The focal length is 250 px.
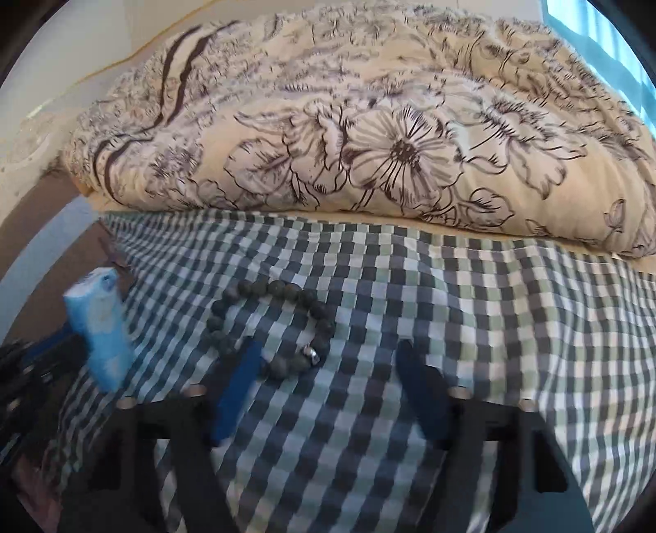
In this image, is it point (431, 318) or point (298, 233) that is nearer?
point (431, 318)

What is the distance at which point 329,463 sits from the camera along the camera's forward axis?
96 mm

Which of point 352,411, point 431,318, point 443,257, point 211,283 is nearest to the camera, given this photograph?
point 352,411

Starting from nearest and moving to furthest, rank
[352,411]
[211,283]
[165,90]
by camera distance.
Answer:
1. [352,411]
2. [211,283]
3. [165,90]

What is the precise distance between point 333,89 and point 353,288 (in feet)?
0.631

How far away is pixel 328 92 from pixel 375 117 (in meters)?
0.069

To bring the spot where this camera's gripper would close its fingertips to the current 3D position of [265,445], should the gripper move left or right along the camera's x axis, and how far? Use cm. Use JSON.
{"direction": "left", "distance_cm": 3.3}

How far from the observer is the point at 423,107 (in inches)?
6.28

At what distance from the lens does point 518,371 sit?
9.9cm

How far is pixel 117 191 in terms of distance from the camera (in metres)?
0.280

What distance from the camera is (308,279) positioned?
173 millimetres

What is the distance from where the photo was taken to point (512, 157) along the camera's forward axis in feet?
0.440

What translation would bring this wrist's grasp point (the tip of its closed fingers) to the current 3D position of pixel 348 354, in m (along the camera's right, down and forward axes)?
(0.011, 0.007, 0.007)

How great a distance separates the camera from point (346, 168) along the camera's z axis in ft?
0.579

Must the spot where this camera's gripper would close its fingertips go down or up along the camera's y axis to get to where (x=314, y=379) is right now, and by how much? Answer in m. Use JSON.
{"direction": "down", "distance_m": 0.020}

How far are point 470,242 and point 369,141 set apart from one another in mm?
103

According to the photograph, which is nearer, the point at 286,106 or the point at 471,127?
the point at 471,127

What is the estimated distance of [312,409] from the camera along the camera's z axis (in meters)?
0.117

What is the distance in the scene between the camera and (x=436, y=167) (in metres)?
0.155

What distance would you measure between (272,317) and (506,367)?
0.473ft

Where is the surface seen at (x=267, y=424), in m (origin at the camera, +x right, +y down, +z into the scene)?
(-0.031, 0.078, 0.113)

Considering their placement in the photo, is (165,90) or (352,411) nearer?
(352,411)

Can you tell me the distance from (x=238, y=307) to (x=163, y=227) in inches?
7.18

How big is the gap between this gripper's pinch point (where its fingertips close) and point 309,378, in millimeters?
23

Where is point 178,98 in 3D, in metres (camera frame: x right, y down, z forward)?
(-0.354, -0.421, 0.413)

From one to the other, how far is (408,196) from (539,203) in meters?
0.104

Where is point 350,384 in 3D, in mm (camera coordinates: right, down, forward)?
(12, 57, 124)
